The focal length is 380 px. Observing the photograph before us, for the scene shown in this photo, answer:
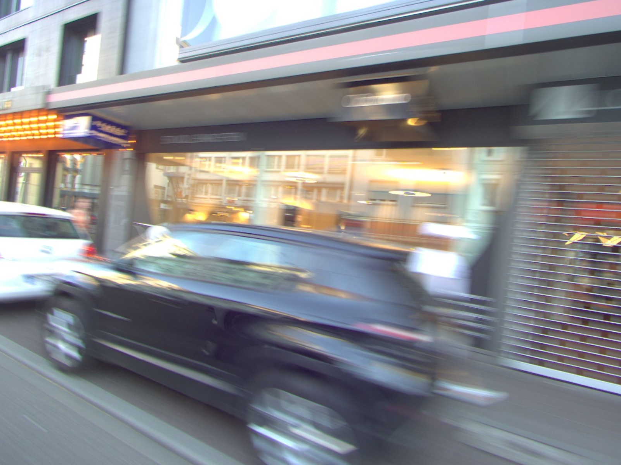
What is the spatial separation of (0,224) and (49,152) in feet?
27.6

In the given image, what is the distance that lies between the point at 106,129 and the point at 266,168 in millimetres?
3861

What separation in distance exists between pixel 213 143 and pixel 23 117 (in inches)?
204

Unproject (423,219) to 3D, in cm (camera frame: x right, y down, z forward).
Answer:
(322, -35, 1115)

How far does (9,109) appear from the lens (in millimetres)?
8992

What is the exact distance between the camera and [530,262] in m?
5.28

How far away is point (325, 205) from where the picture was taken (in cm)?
1863

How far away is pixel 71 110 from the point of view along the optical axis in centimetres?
801

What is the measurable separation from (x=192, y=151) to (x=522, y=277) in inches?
263

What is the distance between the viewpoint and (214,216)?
12.2m

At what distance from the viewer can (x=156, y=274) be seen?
2982mm

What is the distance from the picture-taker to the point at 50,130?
10227mm

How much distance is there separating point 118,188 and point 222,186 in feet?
12.1

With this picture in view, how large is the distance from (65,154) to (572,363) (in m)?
13.3

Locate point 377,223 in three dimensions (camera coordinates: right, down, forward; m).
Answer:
(2.01, -0.26, 11.76)

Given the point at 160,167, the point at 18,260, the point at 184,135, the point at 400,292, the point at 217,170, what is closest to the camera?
the point at 400,292

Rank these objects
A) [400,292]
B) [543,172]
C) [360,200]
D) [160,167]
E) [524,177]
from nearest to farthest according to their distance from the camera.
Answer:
1. [400,292]
2. [524,177]
3. [543,172]
4. [160,167]
5. [360,200]

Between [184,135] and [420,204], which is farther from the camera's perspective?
[420,204]

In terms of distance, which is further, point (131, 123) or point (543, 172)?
point (131, 123)

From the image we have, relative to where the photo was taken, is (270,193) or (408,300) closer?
(408,300)

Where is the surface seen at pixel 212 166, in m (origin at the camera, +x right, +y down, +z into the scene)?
(-2.72, -1.77, 10.57)

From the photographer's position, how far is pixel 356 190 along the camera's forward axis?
12036mm

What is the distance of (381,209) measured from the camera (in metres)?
11.7
